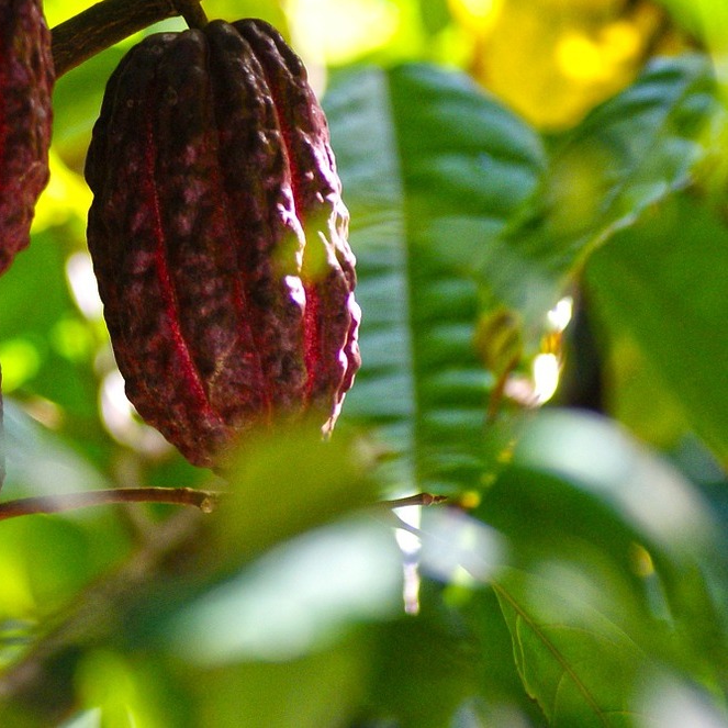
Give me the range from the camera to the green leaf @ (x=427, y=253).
1.040 m.
